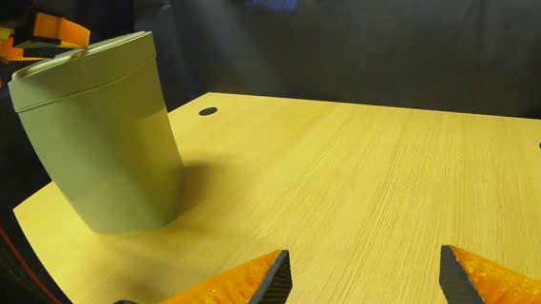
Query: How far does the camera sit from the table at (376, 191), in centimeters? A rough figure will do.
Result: 44 centimeters
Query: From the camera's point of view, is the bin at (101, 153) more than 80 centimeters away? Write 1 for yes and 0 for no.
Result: 0
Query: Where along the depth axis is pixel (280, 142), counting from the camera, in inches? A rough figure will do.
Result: 25 inches
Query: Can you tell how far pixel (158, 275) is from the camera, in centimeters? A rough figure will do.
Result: 36 centimeters
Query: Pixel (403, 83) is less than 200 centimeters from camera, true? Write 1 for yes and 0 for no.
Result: 1
